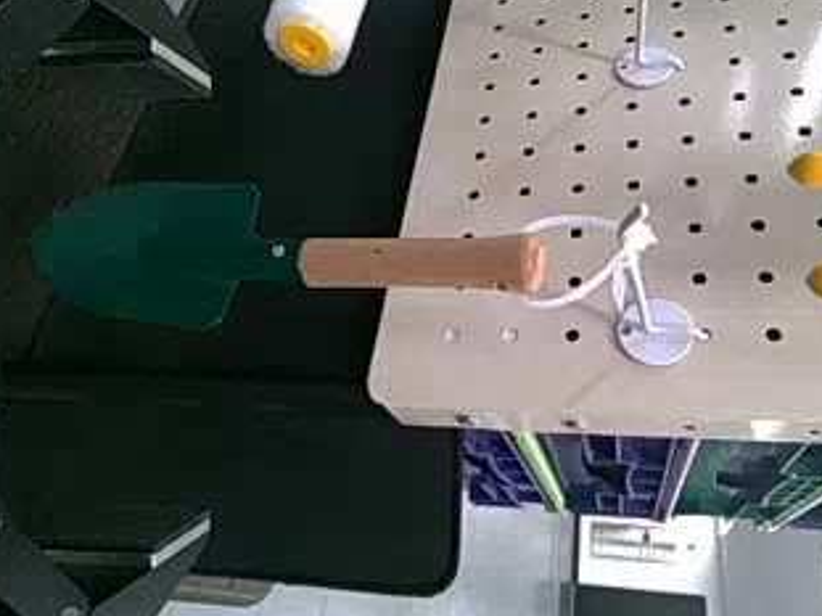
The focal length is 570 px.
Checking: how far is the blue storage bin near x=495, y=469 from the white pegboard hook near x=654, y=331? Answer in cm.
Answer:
Somewhere around 23 centimetres.
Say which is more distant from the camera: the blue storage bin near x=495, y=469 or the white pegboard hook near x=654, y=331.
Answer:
The blue storage bin, by depth.
